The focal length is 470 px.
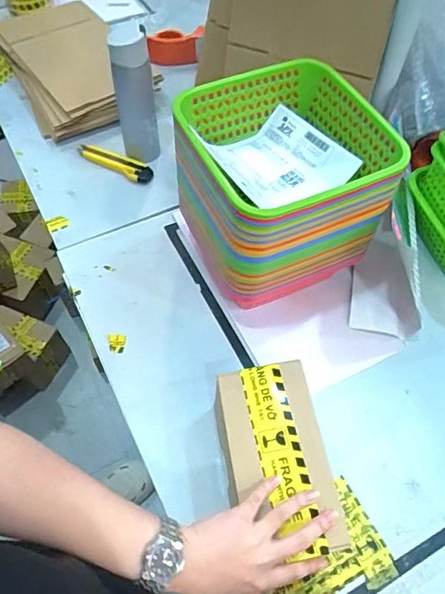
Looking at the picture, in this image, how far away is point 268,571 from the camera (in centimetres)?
43.0

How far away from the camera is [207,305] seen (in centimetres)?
72.8

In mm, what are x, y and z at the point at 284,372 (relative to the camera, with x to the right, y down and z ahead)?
(72, 88, 546)

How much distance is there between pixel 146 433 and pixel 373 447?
296 mm

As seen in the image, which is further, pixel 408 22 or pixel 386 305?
pixel 386 305

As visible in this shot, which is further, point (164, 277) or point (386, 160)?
point (164, 277)

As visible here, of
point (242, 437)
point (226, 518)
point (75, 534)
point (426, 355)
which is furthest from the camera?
point (426, 355)

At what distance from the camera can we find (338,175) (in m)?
0.598

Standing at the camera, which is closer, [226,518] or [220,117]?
[226,518]

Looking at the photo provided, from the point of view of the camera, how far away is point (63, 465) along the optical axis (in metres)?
0.378

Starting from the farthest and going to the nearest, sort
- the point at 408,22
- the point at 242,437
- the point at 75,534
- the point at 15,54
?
the point at 15,54 > the point at 408,22 > the point at 242,437 > the point at 75,534

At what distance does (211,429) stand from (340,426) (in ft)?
0.565

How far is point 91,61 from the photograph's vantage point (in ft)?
3.042

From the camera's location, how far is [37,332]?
4.532 feet

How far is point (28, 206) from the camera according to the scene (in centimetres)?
166.8

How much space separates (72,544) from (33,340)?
3.542 ft

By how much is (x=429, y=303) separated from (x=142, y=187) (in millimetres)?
514

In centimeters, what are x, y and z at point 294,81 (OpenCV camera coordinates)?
(9.7, -29.0, 63.7)

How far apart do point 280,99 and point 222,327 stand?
33.2 cm

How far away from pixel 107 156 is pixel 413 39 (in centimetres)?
53.0

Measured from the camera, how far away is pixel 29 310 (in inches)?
57.09

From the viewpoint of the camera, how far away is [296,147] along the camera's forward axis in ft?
2.083

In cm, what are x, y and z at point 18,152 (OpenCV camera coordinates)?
(-37.7, -26.7, 87.7)
